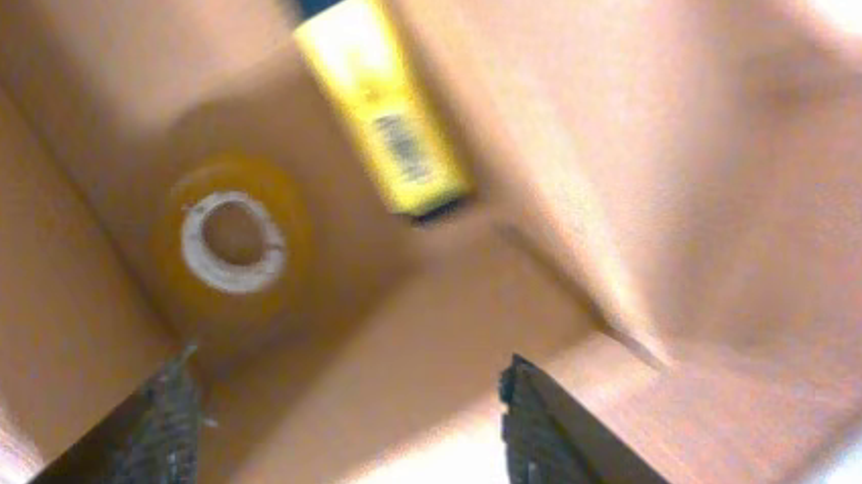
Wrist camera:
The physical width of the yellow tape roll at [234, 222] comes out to 2 inches.
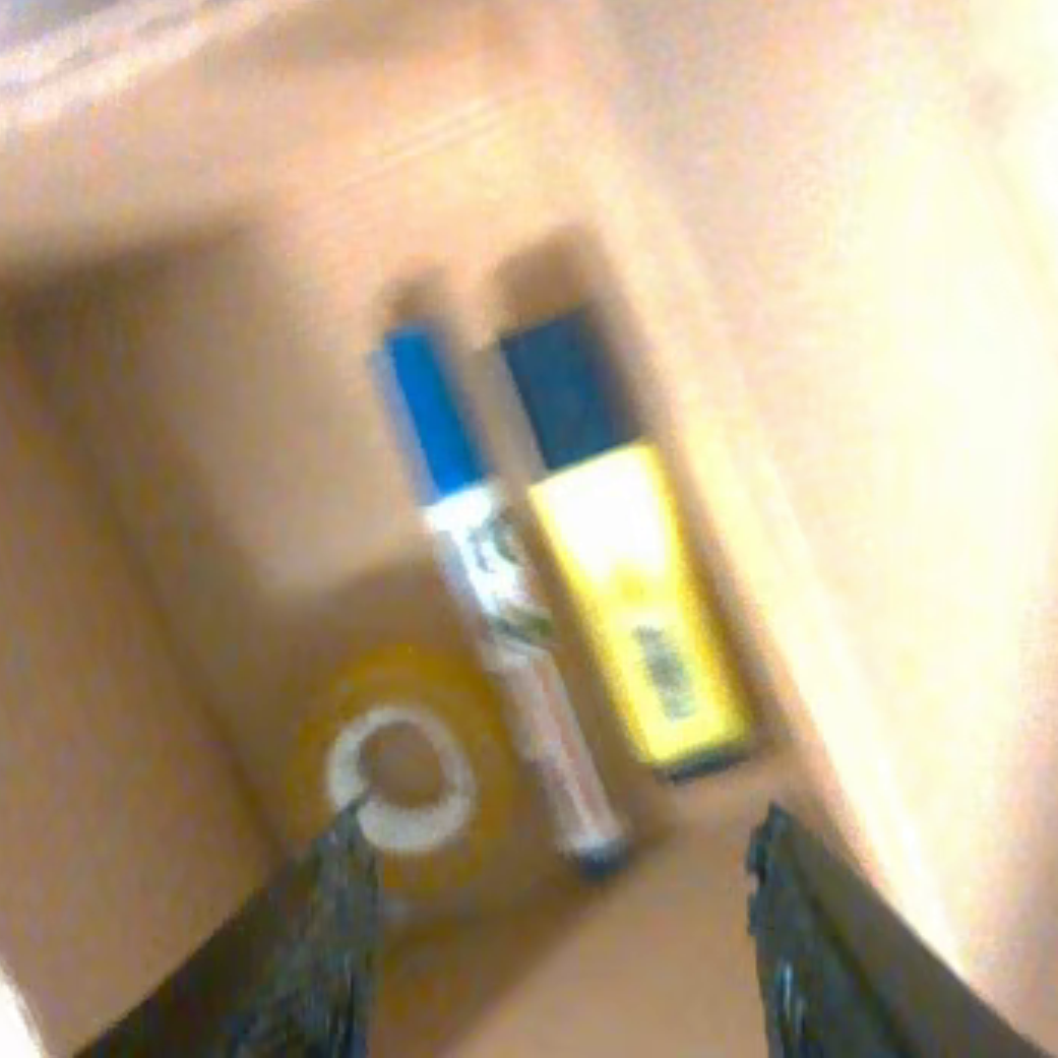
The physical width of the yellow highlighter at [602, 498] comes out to 1 inch.
